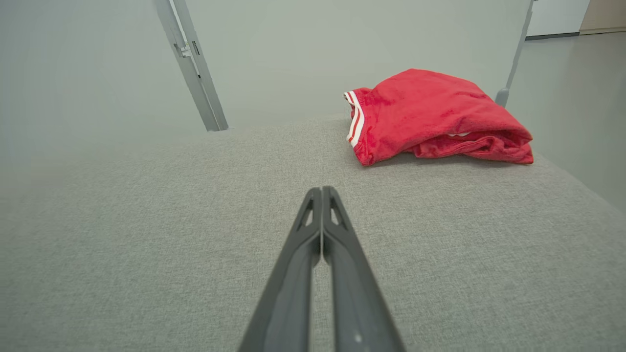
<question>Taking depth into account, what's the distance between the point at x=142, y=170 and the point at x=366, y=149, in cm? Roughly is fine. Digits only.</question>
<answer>32</answer>
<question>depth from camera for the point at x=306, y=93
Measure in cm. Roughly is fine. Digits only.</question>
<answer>77</answer>
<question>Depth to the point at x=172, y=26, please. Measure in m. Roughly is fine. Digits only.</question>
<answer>0.63</answer>
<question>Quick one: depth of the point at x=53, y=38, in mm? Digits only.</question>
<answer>613</answer>
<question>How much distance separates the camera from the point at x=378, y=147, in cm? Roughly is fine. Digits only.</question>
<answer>29</answer>
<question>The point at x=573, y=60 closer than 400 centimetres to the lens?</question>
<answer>yes</answer>
